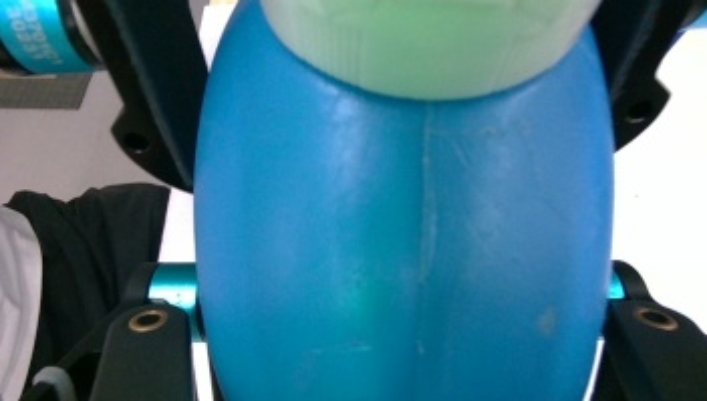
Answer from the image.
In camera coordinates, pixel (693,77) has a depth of 45.5 cm.
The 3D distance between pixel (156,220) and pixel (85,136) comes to 119.5 cm.
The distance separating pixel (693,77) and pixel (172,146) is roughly 54.2 cm.
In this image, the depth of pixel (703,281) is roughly 35.3 cm.
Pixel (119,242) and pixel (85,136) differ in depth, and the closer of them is pixel (119,242).
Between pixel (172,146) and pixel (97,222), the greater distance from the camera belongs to pixel (97,222).
